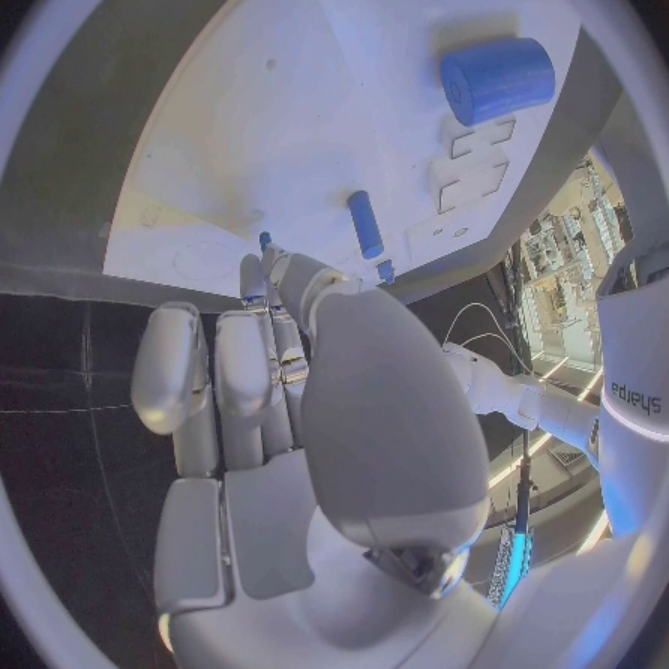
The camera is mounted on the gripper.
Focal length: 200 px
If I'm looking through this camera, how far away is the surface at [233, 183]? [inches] 4.0 in
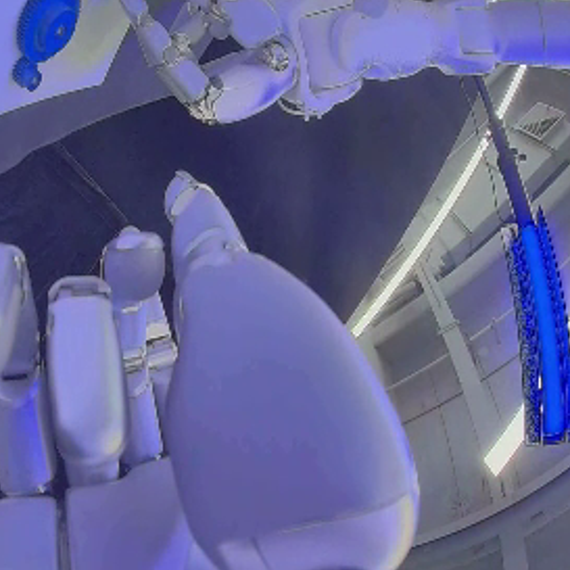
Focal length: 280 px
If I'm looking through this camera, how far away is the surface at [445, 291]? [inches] 95.3 in
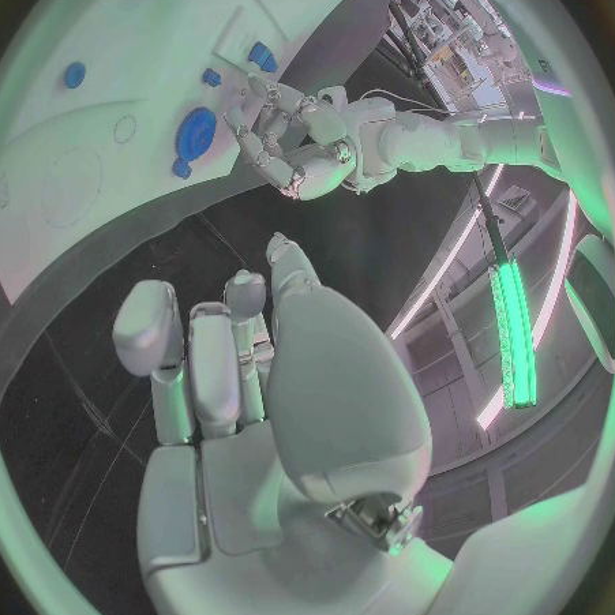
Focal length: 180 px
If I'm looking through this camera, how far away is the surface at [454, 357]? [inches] 73.7 in
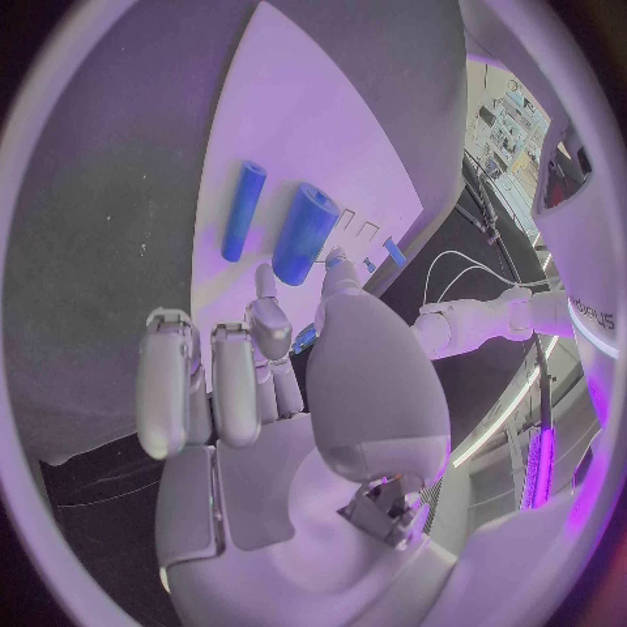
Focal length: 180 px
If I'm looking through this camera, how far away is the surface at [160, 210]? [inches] 2.7 in
